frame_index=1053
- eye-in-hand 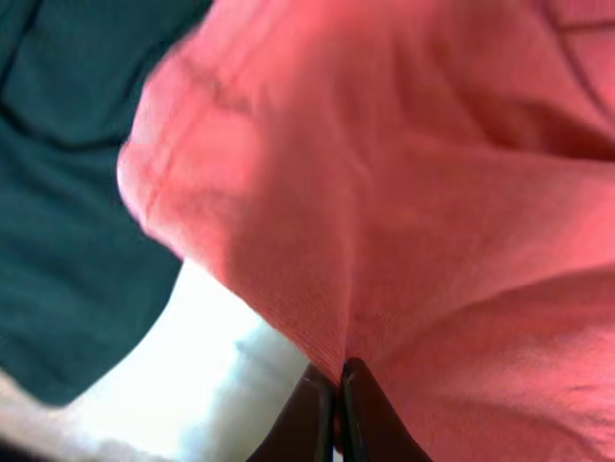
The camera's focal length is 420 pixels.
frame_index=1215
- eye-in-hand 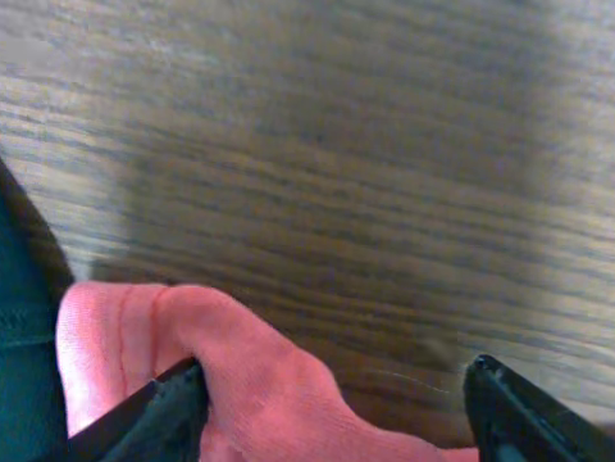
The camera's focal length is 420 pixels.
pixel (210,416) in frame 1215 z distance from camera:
94 mm
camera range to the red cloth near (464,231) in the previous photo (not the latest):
165 mm
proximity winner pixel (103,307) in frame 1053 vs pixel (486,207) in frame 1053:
pixel (486,207) in frame 1053
